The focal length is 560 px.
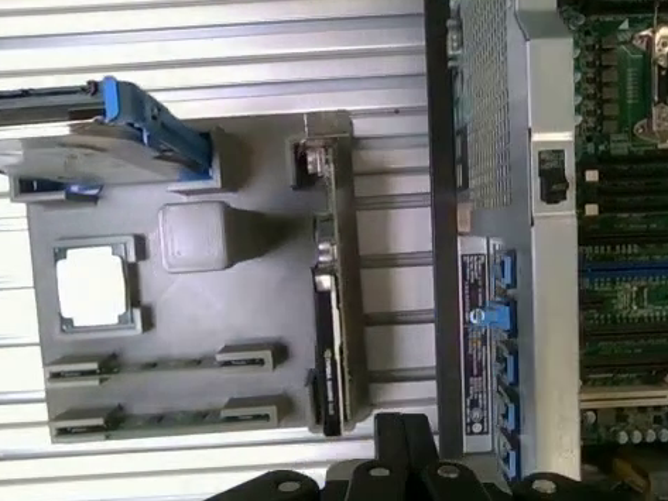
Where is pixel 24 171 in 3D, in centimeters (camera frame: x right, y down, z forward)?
(-16.3, -4.2, 30.0)

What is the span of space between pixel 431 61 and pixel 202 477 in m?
0.318

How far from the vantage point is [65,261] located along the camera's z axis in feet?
1.188

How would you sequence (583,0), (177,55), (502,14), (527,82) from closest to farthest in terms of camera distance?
(527,82) → (502,14) → (583,0) → (177,55)

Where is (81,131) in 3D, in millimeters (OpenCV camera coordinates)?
(-102, -48, 228)

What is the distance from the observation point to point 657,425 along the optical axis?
0.349 m

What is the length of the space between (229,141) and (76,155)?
0.107 meters

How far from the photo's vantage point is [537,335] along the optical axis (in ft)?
0.662

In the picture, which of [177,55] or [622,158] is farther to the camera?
[177,55]

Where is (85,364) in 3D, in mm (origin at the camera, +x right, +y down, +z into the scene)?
(-156, 72, 354)

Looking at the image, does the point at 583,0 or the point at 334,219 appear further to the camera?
the point at 583,0

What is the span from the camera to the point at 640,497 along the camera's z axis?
29.9 cm

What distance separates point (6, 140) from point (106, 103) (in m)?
0.053

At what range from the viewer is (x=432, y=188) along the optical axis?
0.356 meters

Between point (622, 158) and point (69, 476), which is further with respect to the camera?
point (69, 476)

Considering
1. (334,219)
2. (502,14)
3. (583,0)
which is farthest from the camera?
(583,0)

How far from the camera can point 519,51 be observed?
20.8cm

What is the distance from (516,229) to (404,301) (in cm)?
16.3

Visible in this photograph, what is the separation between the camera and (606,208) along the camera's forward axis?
343 mm

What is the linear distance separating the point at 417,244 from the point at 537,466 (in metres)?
0.191

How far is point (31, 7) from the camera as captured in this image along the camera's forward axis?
381 mm

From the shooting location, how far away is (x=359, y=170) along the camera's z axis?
375mm

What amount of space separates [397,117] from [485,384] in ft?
0.609
